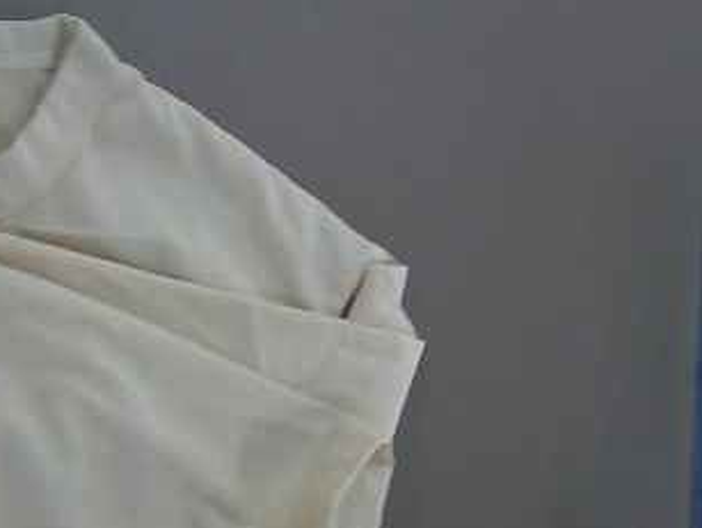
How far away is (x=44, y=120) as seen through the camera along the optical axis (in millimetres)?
350

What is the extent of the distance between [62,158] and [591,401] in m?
0.251

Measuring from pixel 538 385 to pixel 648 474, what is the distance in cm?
7.6

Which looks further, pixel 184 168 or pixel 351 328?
pixel 351 328

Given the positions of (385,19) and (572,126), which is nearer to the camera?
(385,19)

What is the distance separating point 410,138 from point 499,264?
66 millimetres

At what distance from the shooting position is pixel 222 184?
38.4 centimetres

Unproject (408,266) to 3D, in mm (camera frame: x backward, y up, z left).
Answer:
(-425, -1, -23)

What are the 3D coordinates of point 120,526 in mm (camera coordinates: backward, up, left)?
(-348, -86, 76)

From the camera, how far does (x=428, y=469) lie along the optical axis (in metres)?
0.418

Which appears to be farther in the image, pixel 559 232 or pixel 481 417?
pixel 559 232

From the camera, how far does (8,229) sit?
0.340 meters

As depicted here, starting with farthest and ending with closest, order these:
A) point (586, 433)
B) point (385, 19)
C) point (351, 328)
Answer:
point (586, 433) → point (385, 19) → point (351, 328)

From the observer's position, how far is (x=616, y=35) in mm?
507

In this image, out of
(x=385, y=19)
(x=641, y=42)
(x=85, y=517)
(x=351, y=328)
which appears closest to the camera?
(x=85, y=517)

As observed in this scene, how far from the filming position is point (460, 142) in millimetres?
448

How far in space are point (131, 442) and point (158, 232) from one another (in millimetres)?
72

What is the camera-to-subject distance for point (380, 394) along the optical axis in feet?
1.340

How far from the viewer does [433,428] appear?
421 mm

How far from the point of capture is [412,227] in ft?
1.405

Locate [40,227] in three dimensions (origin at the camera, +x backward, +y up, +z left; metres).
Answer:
(-0.345, 0.012, 0.100)

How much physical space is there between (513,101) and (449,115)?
0.037m

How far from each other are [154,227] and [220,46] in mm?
75
